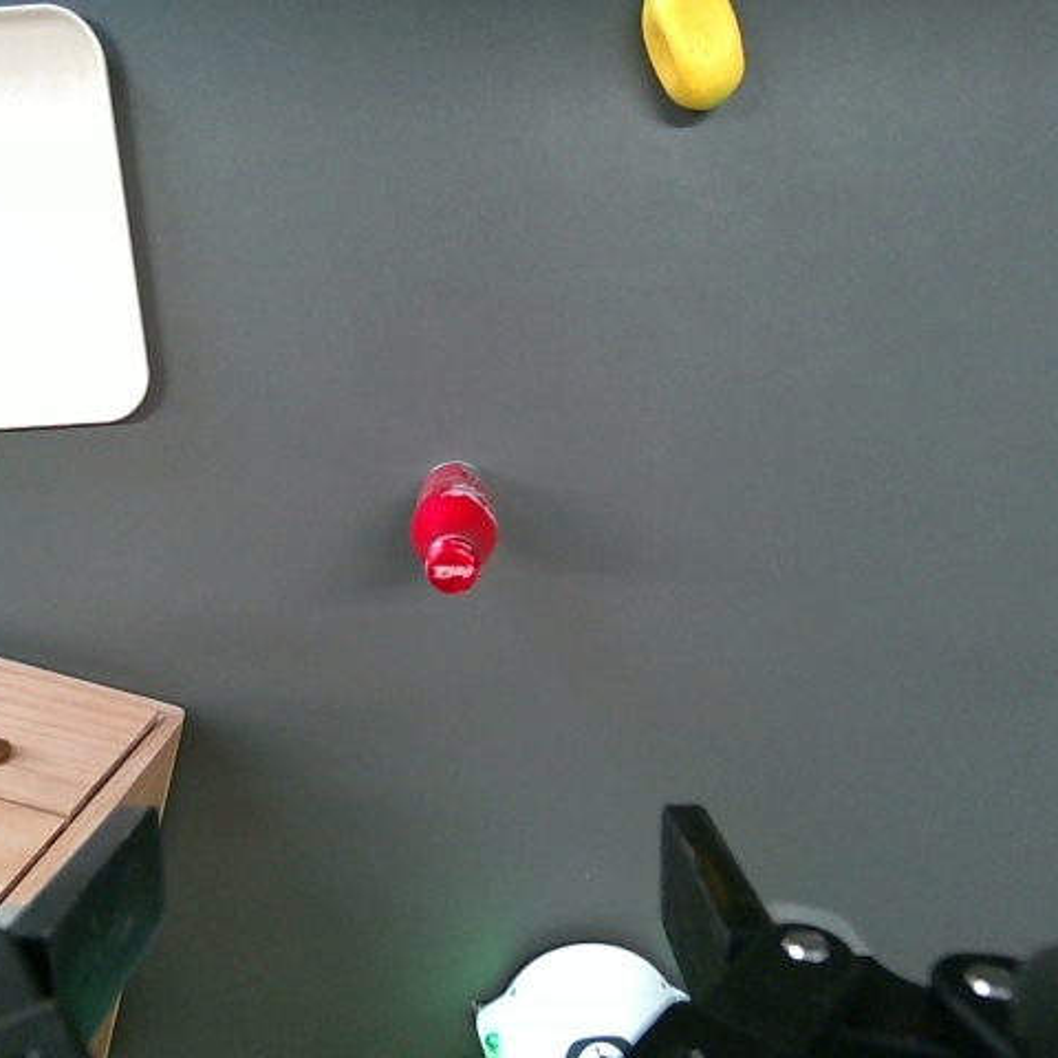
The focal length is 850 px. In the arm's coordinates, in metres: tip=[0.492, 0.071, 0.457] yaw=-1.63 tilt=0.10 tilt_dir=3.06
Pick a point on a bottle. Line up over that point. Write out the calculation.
Bottle: at (452, 527)
Going straight down, the gripper lands at: (442, 479)
Offset right in the image ≈ 0.007 m
Offset up in the image ≈ -0.014 m
Image right, in the arm's axes = (cos(yaw), sin(yaw)) = (cos(-1.63), sin(-1.63)) = (-0.059, -0.998)
Image up, in the arm's axes = (-sin(yaw), cos(yaw)) = (0.998, -0.059)
Move = offset right · image right + offset up · image up = 0.007 · (-0.059, -0.998) + (-0.014) · (0.998, -0.059) = (-0.014, -0.006) m
Goal = tip + move = (0.492, 0.071) + (-0.014, -0.006) = (0.478, 0.065) m
Length of the move = √((-0.014)² + (-0.006)²) = 0.015 m
Lined up before moving (within 0.02 m)? 0.015 < 0.02, so yes
